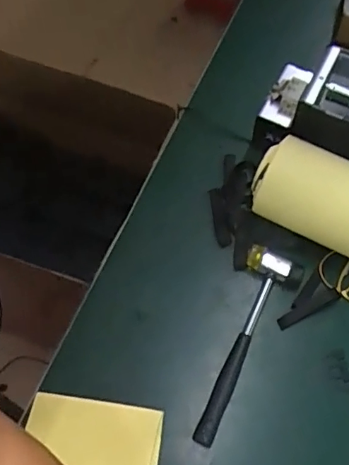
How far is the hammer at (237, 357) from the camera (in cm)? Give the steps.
Edges: (267, 248), (208, 448)
Actual span across the view ≈ 27.0 cm
Apparent span = sqrt((267 - 208)^2 + (448 - 248)^2) = 209 px
Focal length ≈ 500 px
Depth = focal length * actual span / apparent span = 500 * 27.0 / 209 = 64.6 cm
